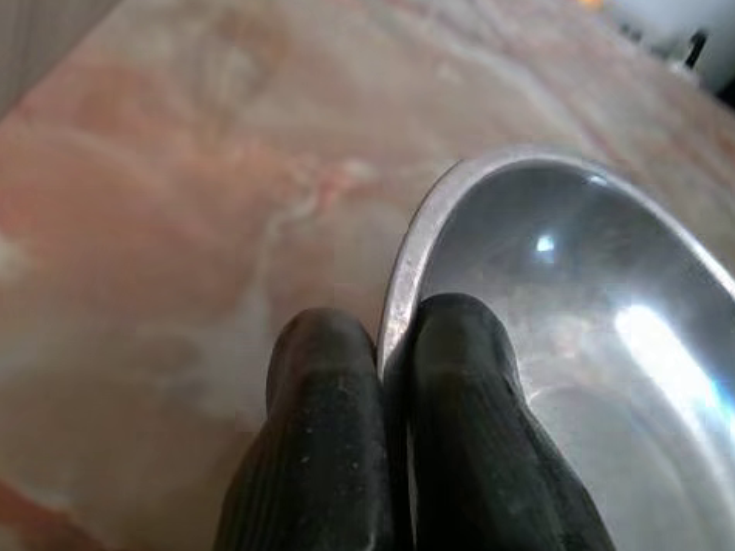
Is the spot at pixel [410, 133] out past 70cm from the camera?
No.
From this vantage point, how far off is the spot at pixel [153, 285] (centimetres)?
14.8cm.
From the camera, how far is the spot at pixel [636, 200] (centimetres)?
17.2cm.
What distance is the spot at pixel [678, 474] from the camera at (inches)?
7.3in.
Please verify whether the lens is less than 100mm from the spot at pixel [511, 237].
No.
